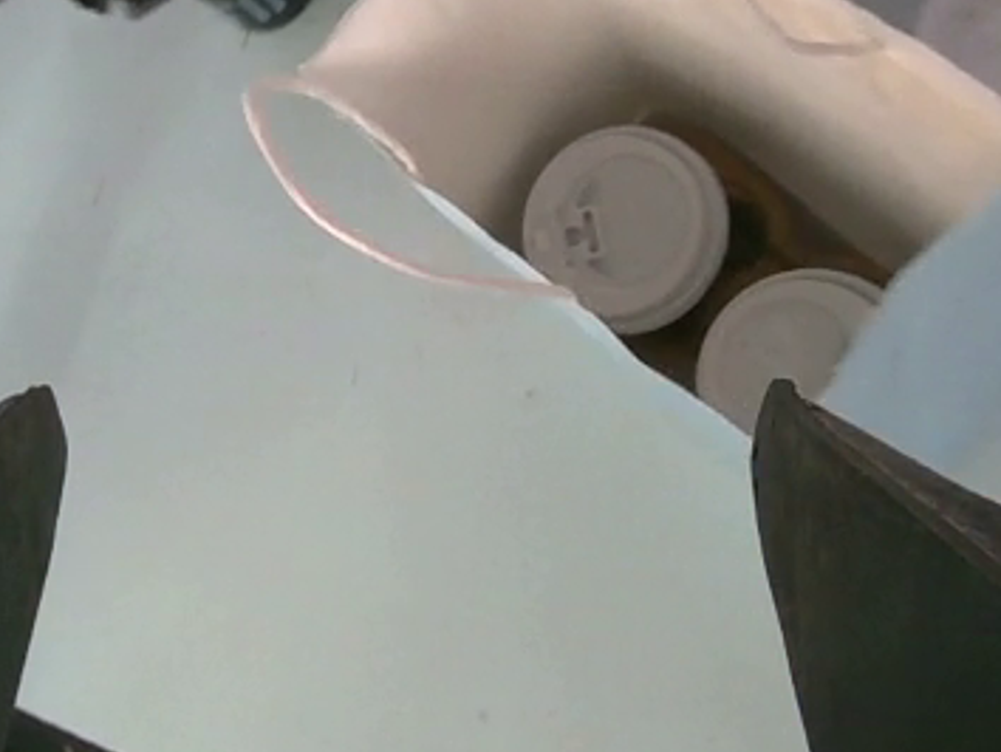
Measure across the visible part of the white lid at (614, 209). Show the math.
Physical size ≈ 8.8 cm
Edges: (553, 161), (708, 283)
Size in pixels = √((708 - 553)² + (283 - 161)²) = 197 px
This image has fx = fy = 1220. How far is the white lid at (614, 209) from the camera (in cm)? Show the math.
Depth = focal length × physical size / size in pixels = 1220 × 8.8 / 197 = 54.5 cm
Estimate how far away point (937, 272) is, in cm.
32.9
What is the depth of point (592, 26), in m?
0.51
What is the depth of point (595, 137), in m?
0.54
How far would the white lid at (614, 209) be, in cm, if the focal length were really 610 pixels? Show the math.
Depth = focal length × physical size / size in pixels = 610 × 8.8 / 197 = 27.2 cm
